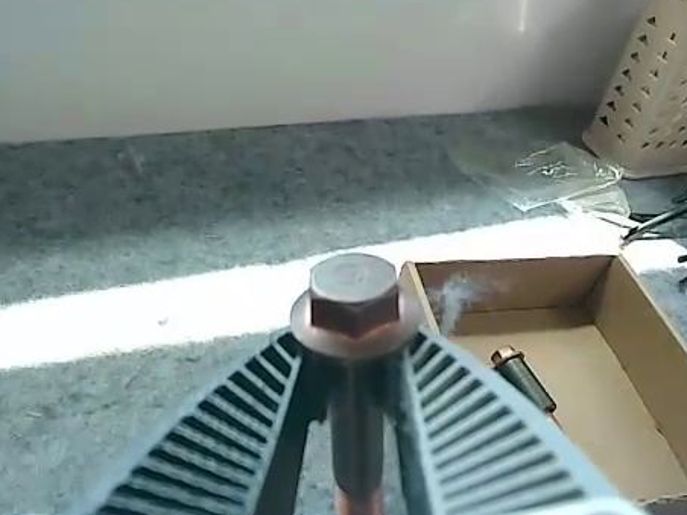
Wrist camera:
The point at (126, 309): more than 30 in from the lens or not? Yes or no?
No
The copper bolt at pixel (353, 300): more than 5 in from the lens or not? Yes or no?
No
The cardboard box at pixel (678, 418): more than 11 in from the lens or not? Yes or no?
Yes
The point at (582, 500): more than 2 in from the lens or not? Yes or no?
Yes
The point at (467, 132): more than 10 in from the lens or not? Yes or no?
Yes
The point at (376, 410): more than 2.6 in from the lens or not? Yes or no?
Yes
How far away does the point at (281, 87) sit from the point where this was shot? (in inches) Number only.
20.7
